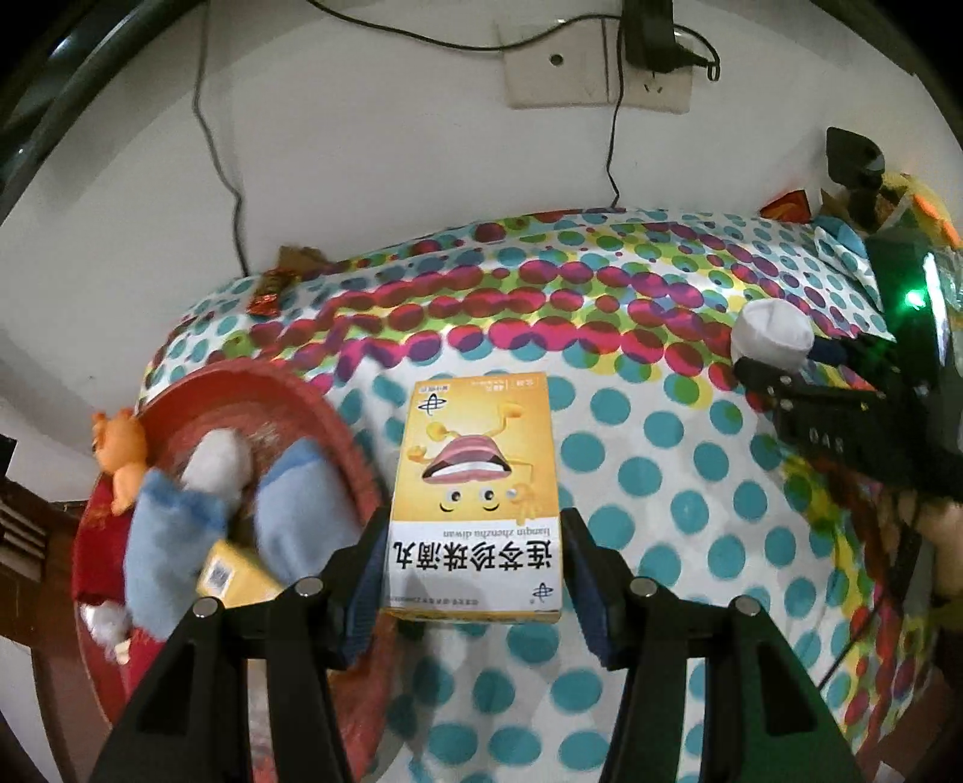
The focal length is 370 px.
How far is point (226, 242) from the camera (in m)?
0.288
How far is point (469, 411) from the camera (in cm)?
12.5
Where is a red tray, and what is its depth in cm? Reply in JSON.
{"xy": [256, 398], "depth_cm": 24.1}
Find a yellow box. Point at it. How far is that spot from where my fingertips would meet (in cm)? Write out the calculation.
Where the fingertips would meet: at (474, 512), depth: about 13.1 cm
Yellow box: at (473, 533), depth: about 10.1 cm
Ahead = object depth - fingertip depth = 10.1 - 13.1 = -3.0 cm
Right of the fingertips: about 0.0 cm
Down from the fingertips: about -0.1 cm
Distance = sqrt(ahead^2 + right^2 + down^2) = sqrt((-3.0)^2 + 0.0^2 + (-0.1)^2) = 3.0 cm
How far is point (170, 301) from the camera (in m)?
0.326
